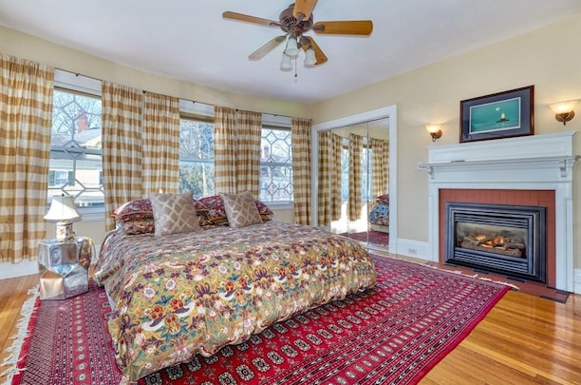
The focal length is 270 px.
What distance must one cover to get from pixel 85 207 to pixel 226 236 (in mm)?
2346

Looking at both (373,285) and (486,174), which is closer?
(373,285)

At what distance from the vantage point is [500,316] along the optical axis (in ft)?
7.15

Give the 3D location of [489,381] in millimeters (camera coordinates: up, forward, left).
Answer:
(-997, 1436, -1050)

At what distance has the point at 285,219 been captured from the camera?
5.47 metres

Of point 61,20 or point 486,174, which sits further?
point 486,174

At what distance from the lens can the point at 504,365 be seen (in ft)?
5.14

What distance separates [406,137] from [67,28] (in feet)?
14.4

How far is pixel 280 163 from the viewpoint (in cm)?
546

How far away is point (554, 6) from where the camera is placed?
8.41ft

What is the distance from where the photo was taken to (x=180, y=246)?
2.01m

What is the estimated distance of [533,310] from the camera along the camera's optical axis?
2.27 m

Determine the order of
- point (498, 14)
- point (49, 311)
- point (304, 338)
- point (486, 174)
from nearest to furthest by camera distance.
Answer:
point (304, 338) < point (49, 311) < point (498, 14) < point (486, 174)

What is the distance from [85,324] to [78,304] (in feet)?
1.53

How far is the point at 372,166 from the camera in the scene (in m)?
4.65

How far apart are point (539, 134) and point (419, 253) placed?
6.51 feet

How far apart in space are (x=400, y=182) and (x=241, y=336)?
132 inches

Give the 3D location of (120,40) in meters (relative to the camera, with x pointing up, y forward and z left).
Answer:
(1.73, 3.09, 1.94)

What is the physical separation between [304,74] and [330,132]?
5.02 ft

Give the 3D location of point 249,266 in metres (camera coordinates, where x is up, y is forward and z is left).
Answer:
(-0.51, 1.86, 0.28)

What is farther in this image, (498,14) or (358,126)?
(358,126)

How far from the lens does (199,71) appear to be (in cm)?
395

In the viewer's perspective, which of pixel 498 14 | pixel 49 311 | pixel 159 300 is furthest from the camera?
pixel 498 14
